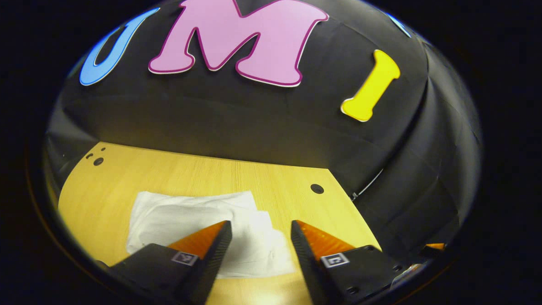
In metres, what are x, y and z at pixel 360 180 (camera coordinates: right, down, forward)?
(0.475, 0.163, 0.657)

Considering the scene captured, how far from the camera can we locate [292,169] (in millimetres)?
563

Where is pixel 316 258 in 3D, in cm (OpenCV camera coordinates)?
(3.4, 8.4, 7.3)

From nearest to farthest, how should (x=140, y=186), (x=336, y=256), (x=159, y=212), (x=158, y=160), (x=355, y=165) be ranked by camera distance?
(x=336, y=256) < (x=159, y=212) < (x=140, y=186) < (x=158, y=160) < (x=355, y=165)

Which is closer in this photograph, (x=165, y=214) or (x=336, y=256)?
(x=336, y=256)

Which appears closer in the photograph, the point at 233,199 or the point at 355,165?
the point at 233,199

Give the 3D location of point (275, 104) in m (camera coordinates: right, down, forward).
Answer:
(0.013, -0.138, 0.351)

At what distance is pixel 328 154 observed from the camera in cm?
52.6

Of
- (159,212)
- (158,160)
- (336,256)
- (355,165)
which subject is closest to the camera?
(336,256)

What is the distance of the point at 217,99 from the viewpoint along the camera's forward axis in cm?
31.1

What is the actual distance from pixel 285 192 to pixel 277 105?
11.56 inches

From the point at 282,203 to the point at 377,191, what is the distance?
549 mm

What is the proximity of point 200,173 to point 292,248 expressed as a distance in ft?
1.15

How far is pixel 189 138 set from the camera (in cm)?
38.4

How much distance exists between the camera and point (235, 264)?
179mm

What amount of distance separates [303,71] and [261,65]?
101 mm

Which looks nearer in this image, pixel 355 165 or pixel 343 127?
pixel 343 127

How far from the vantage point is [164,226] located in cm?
19.1

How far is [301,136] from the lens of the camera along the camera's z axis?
1.456 feet

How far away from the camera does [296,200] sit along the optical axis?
0.42m

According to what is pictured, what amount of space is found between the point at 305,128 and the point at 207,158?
0.34 meters

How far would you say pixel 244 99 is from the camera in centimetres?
32.6

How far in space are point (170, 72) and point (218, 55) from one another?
122 millimetres
